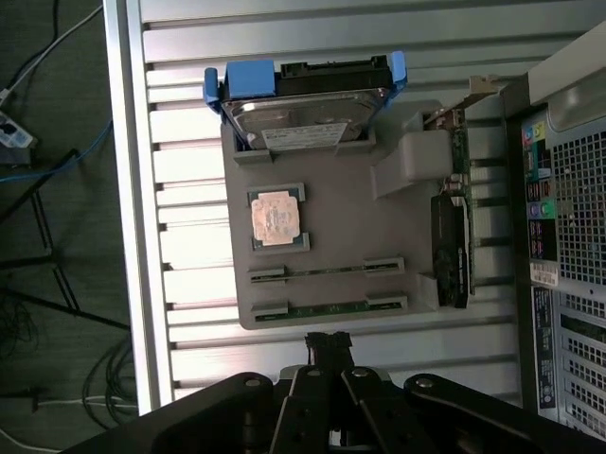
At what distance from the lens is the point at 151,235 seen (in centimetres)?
37.1

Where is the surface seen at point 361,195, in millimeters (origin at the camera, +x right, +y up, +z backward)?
(57, 35, -362)

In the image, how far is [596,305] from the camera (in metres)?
0.296

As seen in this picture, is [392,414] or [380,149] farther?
[380,149]

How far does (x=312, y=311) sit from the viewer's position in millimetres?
347

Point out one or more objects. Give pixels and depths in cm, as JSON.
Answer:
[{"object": "hard drive", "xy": [308, 109], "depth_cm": 23.0}, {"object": "silver processor chip", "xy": [278, 217], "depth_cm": 34.9}, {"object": "dark expansion card", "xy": [453, 236], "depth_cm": 29.4}]

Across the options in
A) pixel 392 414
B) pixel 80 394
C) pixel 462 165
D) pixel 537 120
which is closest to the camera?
pixel 392 414

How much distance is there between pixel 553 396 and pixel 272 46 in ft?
1.443

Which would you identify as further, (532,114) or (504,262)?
(504,262)

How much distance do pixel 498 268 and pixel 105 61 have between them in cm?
132.4

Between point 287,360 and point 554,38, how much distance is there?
16.53 inches

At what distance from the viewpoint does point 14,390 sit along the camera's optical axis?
1248 mm

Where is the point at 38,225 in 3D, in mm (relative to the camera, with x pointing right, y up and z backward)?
(-824, 19, -1153)

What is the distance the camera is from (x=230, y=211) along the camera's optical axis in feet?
1.191

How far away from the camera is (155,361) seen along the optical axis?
377 mm

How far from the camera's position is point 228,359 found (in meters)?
0.373

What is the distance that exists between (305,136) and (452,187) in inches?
4.94

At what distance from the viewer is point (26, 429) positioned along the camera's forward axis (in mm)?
1254
